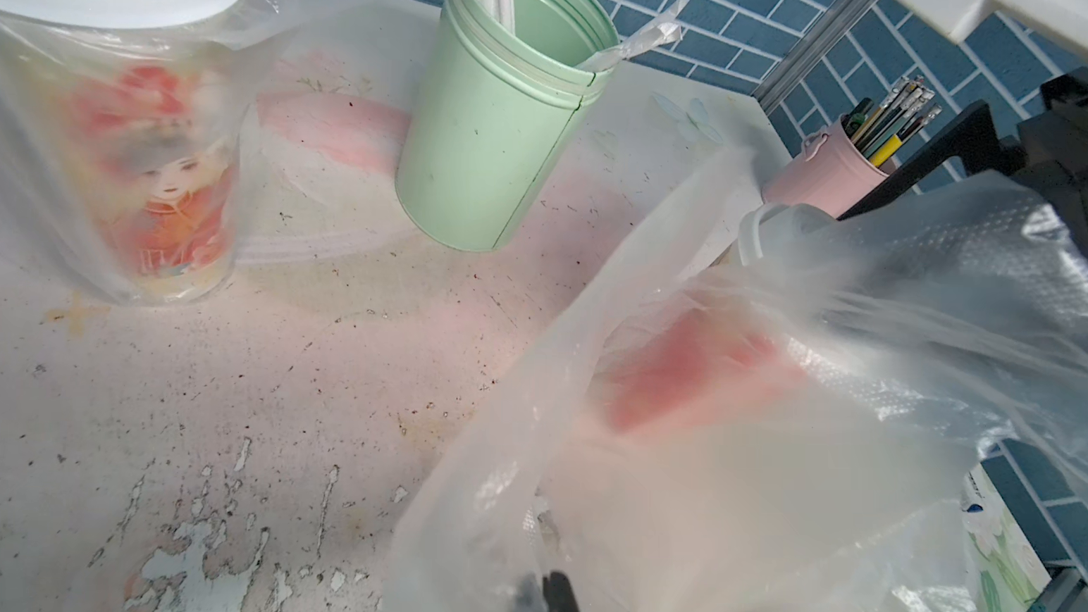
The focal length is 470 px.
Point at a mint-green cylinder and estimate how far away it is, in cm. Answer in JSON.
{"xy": [503, 101], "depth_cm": 27.3}
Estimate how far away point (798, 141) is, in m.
0.802
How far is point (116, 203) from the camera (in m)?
0.184
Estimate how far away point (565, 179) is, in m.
0.461
